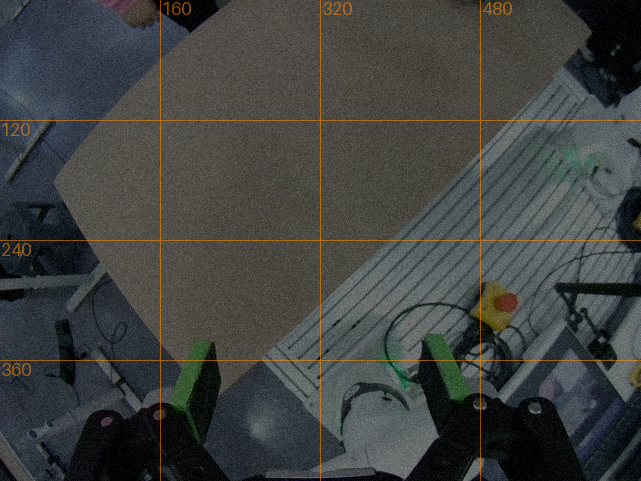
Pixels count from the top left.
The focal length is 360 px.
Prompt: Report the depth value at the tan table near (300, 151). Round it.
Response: Around 25 in

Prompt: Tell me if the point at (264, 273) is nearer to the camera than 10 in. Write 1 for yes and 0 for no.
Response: 0

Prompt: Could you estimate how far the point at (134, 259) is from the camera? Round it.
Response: Around 25 in

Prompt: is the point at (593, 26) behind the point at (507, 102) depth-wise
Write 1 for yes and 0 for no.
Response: 1

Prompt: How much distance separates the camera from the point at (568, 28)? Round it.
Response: Around 24 in

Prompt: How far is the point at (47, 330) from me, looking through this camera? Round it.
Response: Around 62 in

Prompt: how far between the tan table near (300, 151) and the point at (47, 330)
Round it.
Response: Around 73 in

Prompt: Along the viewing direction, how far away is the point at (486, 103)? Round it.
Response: Around 24 in

